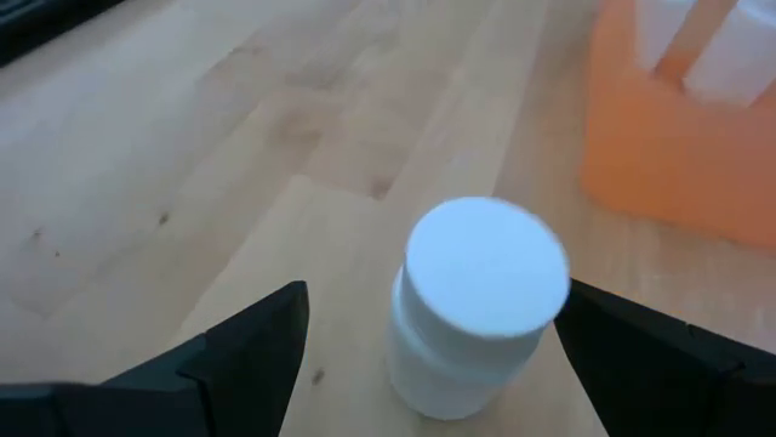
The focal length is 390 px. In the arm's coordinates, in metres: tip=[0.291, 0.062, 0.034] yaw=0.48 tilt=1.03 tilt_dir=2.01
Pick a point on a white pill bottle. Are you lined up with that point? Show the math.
White pill bottle: pixel (480, 284)
Going straight down, the gripper lands at: (427, 291)
Offset right in the picture ≈ 0.007 m
Offset up in the picture ≈ -0.013 m
Picture right, in the arm's axes = (cos(yaw), sin(yaw)) = (cos(0.48), sin(0.48)) = (0.887, 0.462)
Picture up, in the arm's axes = (-sin(yaw), cos(yaw)) = (-0.462, 0.887)
Move = offset right · picture right + offset up · picture up = 0.007 · (0.887, 0.462) + (-0.013) · (-0.462, 0.887) = (0.012, -0.008) m
Goal = tip + move = (0.291, 0.062) + (0.012, -0.008) = (0.303, 0.054) m
Length of the move = √(0.012² + (-0.008)²) = 0.014 m
Lined up (within 0.02 m)? 0.014 < 0.02, so yes
